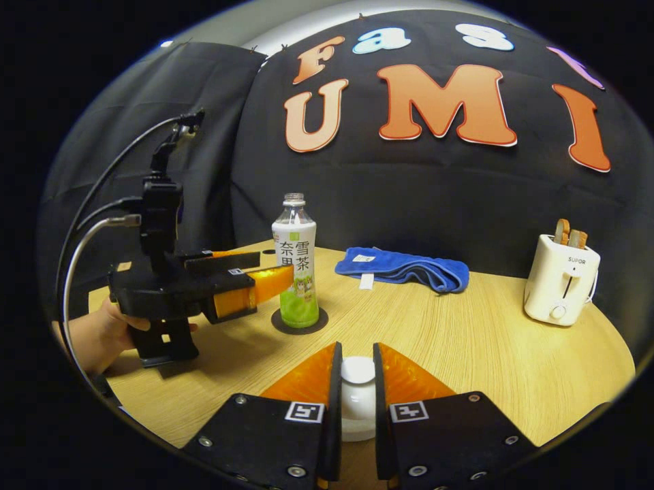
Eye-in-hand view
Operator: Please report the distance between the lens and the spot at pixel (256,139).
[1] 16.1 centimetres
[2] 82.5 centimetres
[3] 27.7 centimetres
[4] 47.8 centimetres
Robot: [2]
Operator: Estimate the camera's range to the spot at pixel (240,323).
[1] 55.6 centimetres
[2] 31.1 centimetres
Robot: [2]
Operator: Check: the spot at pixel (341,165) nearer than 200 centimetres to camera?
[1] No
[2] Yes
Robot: [2]
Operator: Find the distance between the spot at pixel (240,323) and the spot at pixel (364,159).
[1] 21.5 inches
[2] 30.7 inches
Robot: [1]
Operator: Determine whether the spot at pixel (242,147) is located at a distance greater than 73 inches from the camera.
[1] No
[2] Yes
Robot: [1]
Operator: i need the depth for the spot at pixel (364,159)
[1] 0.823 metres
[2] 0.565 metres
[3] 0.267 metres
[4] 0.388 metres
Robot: [2]
